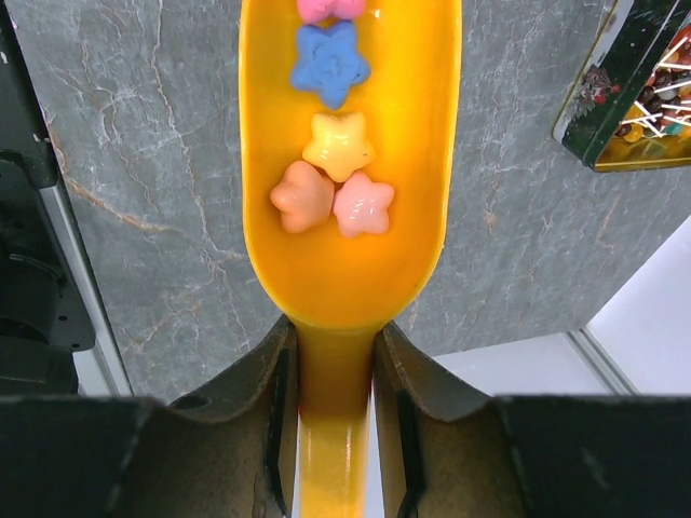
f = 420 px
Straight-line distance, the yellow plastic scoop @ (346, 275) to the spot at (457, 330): 50 centimeters.
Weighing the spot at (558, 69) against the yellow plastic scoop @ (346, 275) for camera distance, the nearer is the yellow plastic scoop @ (346, 275).
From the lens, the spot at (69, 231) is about 30 centimeters away.
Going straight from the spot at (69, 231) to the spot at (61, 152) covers 7 centimeters.
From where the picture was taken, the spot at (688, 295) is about 59 centimeters away.
